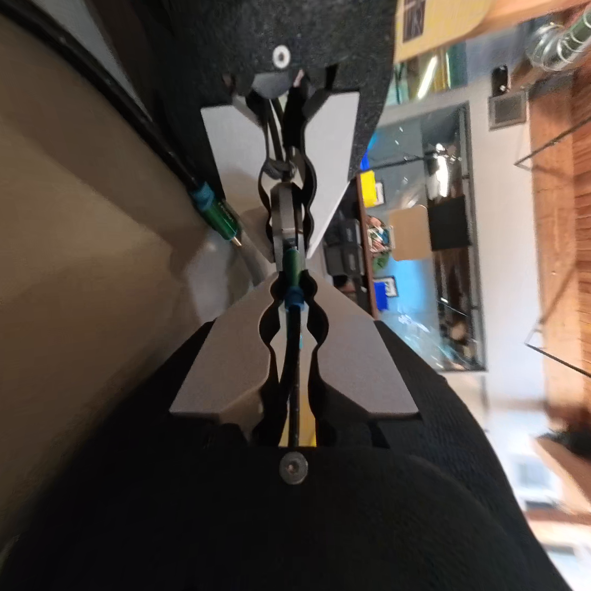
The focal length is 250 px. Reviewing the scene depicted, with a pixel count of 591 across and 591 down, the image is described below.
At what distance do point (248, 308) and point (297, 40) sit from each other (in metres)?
0.097

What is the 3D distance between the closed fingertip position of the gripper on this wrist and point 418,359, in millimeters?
90

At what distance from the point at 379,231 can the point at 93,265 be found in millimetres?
1901

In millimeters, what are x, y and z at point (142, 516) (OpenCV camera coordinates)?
(-27, 39, 44)

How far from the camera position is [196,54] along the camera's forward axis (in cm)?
8.6

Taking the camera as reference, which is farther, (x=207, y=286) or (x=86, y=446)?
(x=207, y=286)

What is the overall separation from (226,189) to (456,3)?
2.186 ft

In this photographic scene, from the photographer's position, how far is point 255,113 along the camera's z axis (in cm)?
11.8

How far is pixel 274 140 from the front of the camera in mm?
215

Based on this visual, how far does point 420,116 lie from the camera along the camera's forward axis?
3.469 meters

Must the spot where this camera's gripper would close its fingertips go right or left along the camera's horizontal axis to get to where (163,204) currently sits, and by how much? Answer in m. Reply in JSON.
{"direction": "left", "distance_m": 0.057}

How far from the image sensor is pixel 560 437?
3.346m

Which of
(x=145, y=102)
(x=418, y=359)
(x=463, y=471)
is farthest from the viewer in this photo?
(x=145, y=102)

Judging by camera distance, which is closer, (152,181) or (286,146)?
(152,181)

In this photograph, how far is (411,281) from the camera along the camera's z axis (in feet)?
12.527

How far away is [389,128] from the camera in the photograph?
3598mm

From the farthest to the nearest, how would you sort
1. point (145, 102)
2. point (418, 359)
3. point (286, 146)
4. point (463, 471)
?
point (286, 146), point (145, 102), point (418, 359), point (463, 471)

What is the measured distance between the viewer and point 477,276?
3.529 metres

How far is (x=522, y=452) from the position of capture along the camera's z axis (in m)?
3.643

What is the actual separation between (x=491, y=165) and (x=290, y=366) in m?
4.472

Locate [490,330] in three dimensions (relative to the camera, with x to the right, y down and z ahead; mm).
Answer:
(2793, 497, 3557)

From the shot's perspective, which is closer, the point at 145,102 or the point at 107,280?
the point at 107,280

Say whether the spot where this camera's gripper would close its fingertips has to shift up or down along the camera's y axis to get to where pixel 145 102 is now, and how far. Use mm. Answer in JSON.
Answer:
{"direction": "up", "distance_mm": 67}

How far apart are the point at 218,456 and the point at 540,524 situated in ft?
13.625

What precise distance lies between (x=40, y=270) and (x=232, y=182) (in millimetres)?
86

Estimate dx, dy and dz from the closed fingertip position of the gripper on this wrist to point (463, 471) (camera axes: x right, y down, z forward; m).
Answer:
(0.036, 0.051, -0.100)

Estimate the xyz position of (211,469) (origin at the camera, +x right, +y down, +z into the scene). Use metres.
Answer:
(-0.017, 0.035, 0.050)
